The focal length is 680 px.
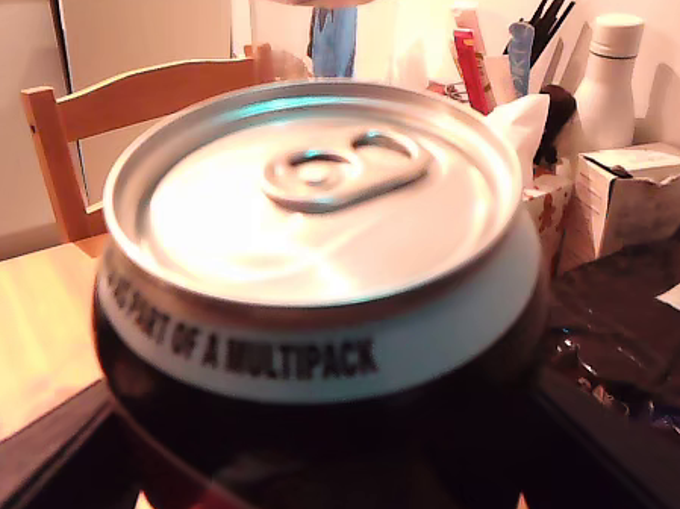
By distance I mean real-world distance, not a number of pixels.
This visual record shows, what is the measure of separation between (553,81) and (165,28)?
140.2cm

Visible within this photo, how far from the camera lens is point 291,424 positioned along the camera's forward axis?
7.1 centimetres

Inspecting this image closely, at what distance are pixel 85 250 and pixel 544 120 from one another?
1.694 ft

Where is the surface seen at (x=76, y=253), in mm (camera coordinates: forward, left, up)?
(774, 300, 1)

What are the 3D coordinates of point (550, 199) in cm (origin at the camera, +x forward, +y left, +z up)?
(64.7, -19.7, 5.2)

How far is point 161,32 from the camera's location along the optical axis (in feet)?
6.159

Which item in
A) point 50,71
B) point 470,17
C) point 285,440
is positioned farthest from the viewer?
point 50,71

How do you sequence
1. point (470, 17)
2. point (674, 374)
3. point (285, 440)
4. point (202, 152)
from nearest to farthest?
point (285, 440) → point (202, 152) → point (674, 374) → point (470, 17)

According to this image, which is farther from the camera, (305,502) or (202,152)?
(202,152)

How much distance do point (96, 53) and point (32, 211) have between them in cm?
51.4

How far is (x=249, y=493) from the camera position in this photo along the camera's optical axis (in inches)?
2.96

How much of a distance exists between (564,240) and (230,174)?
64.2 centimetres

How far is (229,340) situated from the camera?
0.230 ft

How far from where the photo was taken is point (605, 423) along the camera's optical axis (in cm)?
10.1

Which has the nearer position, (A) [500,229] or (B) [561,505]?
(A) [500,229]

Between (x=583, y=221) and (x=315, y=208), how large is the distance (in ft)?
2.033

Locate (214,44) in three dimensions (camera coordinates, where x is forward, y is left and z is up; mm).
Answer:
(1966, 366, 611)

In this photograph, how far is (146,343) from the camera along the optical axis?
75 millimetres

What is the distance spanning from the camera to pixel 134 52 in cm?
186.7

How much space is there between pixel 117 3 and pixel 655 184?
158.0 centimetres

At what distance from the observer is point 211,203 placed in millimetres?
86

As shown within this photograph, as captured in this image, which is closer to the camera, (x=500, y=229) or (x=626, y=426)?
(x=500, y=229)

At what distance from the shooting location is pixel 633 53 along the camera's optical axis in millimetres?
625
